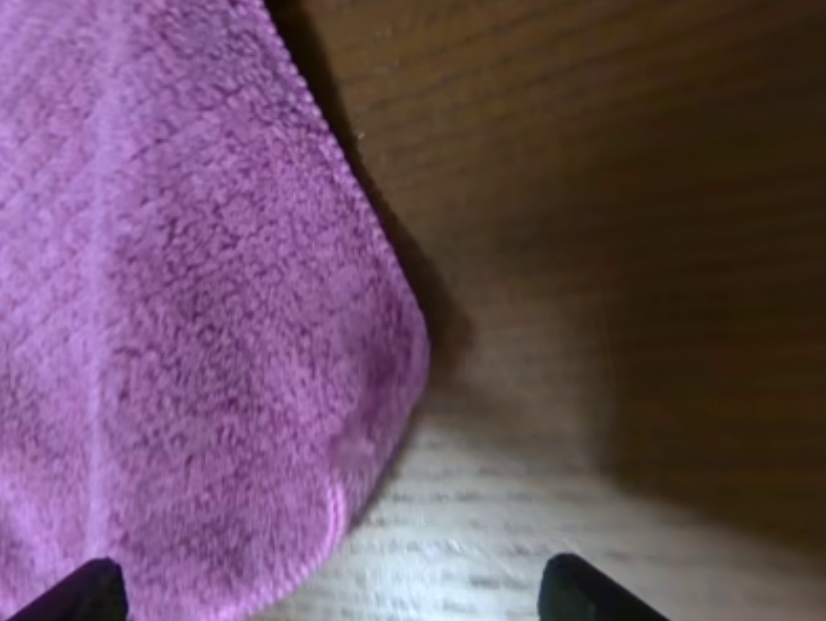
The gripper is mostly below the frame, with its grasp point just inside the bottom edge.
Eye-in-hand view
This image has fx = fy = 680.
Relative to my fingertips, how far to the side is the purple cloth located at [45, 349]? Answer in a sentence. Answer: Lining my fingers up with the purple cloth located at [45, 349] takes a sideways move of 0.069 m to the left.
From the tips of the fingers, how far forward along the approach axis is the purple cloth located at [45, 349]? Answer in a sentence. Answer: Ignoring sideways offset, the purple cloth located at [45, 349] is ahead of the fingertips along the approach axis by 0.079 m.
